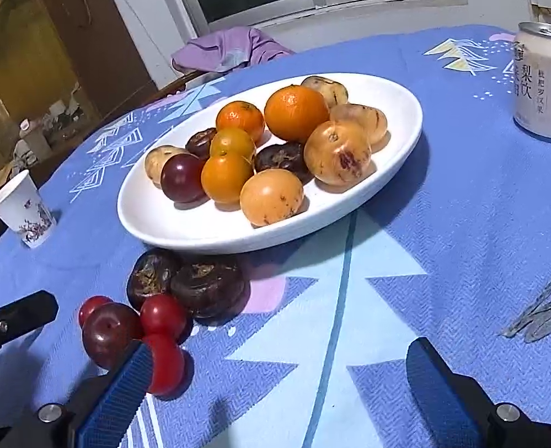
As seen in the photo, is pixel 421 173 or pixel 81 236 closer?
pixel 421 173

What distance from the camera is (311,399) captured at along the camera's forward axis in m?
0.135

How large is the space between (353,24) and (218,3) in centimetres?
61.4

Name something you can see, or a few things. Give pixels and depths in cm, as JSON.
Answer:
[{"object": "tomato", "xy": [167, 366], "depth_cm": 15.0}, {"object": "pale drink can", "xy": [548, 81], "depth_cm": 17.5}, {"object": "glossy white oval plate", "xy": [175, 227], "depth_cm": 25.2}]

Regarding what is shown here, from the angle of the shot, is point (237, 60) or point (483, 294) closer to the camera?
point (483, 294)

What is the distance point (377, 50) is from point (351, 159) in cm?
35.2

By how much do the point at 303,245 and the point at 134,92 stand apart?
1380 mm

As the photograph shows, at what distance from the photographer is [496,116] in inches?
9.83

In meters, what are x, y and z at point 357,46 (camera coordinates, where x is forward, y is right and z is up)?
(0.483, 0.130, 0.289)

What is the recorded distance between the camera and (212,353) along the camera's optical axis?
0.559 feet

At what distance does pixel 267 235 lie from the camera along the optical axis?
17.2 cm

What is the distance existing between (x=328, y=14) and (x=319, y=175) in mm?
1244

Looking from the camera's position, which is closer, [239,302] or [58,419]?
[58,419]

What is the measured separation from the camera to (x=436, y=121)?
0.878 feet

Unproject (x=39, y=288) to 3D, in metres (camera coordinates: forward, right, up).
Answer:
(0.282, -0.241, -0.061)

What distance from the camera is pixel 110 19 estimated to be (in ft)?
3.704

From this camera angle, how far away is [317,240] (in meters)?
0.206

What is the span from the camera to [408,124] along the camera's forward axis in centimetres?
22.7
